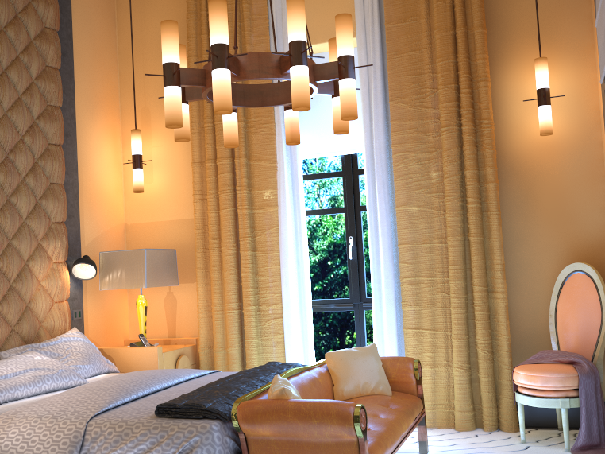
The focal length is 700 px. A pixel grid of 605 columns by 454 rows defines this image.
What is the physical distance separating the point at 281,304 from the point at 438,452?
5.59 ft

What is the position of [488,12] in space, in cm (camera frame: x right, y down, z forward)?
(138, -159, 523)

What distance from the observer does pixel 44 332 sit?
4.97m

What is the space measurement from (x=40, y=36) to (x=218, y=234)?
1991 millimetres

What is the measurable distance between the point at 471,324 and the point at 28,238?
318cm

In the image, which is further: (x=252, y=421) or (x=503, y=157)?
(x=503, y=157)

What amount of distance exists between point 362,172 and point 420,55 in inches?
41.2

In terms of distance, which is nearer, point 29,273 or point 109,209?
point 29,273

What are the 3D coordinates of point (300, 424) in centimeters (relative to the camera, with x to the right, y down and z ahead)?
(-1, 88, 311)

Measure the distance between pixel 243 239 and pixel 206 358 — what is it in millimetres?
1017

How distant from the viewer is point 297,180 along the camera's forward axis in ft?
18.3

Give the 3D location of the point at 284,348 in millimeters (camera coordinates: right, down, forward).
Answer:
(-140, 952, 5507)

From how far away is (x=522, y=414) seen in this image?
455 cm

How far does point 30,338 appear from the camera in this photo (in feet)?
15.9

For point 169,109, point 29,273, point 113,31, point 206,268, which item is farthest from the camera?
point 113,31

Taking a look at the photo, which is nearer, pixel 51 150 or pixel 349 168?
pixel 51 150

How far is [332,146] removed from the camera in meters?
5.82

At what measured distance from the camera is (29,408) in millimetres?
3670

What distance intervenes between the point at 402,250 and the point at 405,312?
0.46 metres

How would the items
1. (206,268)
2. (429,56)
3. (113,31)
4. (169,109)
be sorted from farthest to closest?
(113,31), (206,268), (429,56), (169,109)

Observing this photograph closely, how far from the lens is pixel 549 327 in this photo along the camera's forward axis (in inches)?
197

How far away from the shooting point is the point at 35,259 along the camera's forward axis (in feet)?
16.2

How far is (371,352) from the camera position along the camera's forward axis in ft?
14.5
